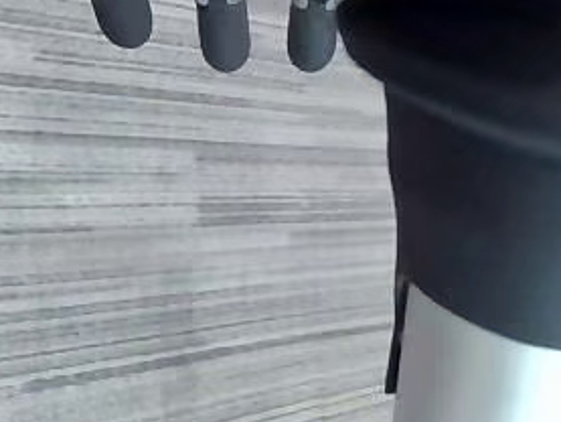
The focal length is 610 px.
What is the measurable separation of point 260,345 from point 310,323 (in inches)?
2.89

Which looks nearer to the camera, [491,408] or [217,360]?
[491,408]

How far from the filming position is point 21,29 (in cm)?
62.7

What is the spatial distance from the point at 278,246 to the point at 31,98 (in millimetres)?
322

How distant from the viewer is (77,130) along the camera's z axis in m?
0.65

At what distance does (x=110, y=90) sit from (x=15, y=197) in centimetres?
14.4

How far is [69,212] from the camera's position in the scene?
2.127 ft

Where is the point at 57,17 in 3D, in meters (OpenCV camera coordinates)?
(-0.230, -0.202, 0.644)

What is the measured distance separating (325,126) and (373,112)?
88 mm

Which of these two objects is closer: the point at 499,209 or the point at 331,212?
the point at 499,209

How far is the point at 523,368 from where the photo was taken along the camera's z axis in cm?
7.6

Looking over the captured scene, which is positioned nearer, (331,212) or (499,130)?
(499,130)

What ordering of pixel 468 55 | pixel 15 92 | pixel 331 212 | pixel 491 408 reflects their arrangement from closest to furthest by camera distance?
pixel 468 55, pixel 491 408, pixel 15 92, pixel 331 212

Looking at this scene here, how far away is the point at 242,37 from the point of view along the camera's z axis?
0.20 m

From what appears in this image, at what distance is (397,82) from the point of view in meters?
0.07

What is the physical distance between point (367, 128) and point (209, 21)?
2.227 ft

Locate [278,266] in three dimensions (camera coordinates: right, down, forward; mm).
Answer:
(-1, 67, 769)

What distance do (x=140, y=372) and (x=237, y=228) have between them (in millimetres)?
184

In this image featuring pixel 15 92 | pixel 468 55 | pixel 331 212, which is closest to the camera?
pixel 468 55

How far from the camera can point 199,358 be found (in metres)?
0.72

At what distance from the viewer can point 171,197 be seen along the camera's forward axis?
2.302 ft

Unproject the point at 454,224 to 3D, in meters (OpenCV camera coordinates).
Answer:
(0.020, 0.001, 0.070)

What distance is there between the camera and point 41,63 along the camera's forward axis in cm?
63.6
